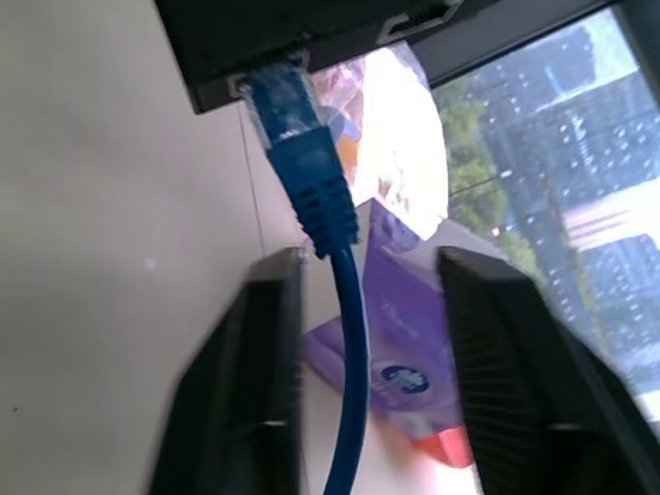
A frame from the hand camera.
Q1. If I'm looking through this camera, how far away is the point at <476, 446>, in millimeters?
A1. 81 mm, roughly.

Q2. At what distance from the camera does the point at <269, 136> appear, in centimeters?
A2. 9.0 cm from the camera.

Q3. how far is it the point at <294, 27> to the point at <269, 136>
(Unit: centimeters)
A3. My estimate is 2.0 cm.

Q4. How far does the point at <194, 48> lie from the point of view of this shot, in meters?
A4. The depth is 0.093 m.

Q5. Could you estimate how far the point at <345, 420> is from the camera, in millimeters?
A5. Looks like 109 mm.

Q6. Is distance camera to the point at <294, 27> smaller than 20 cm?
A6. Yes

